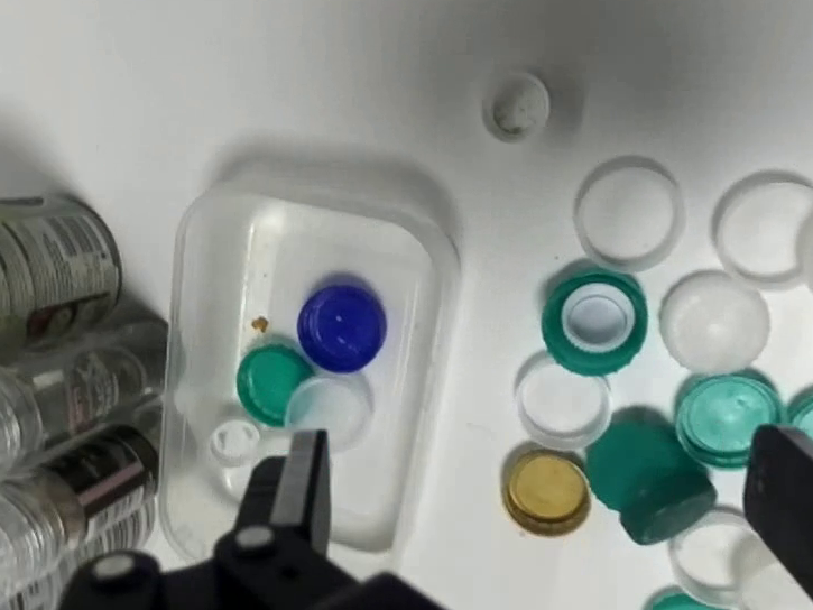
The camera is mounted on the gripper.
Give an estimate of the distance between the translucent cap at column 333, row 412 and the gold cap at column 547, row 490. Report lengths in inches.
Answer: 4.2
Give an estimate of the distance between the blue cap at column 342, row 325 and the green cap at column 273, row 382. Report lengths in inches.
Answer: 1.8
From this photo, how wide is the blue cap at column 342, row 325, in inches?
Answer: 1.7
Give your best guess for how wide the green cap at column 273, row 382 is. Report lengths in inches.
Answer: 1.1
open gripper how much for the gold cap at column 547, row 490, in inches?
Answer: 1.6
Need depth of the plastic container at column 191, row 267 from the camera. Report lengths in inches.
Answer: 14.7
